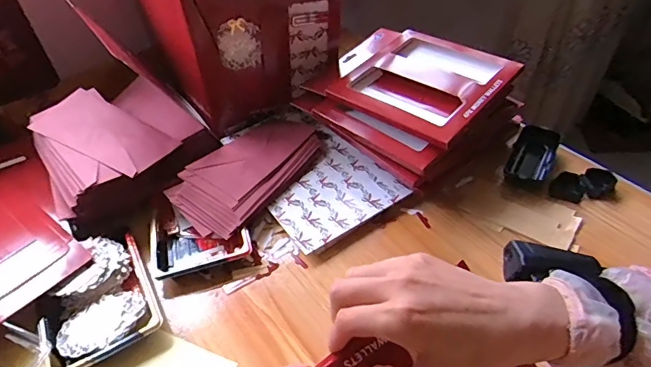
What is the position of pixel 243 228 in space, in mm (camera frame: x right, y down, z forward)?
(-98, 54, 538)

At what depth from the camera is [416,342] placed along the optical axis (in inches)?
10.99

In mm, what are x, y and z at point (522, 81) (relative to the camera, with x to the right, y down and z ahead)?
(687, -354, 1572)

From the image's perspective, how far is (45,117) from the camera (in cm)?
60.2

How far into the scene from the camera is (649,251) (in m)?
0.502

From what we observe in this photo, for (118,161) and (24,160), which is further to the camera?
(24,160)

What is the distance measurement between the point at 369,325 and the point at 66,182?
1.430 feet

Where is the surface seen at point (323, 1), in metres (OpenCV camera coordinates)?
(-0.002, -0.247, 0.613)

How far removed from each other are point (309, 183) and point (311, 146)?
2.97 inches

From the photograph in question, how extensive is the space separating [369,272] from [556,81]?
152.7 cm

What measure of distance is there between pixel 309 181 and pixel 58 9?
45.7 centimetres

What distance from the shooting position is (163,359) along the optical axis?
0.453m

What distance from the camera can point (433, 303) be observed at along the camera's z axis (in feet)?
0.917

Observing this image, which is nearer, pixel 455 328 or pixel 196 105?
pixel 455 328

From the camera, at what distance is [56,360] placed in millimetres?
443

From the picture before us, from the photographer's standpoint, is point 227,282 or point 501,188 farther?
point 501,188

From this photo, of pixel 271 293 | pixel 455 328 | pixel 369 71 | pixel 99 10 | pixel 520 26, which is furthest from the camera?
pixel 520 26

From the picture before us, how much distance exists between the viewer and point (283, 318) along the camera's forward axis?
0.479 m

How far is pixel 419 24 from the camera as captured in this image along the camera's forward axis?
146.4cm

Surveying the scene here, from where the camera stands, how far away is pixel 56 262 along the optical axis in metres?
0.506

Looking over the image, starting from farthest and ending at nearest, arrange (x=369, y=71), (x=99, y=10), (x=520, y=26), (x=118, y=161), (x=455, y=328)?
(x=520, y=26) > (x=99, y=10) > (x=369, y=71) > (x=118, y=161) > (x=455, y=328)

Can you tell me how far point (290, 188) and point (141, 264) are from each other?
0.203 meters

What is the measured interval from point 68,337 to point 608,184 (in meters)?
0.647
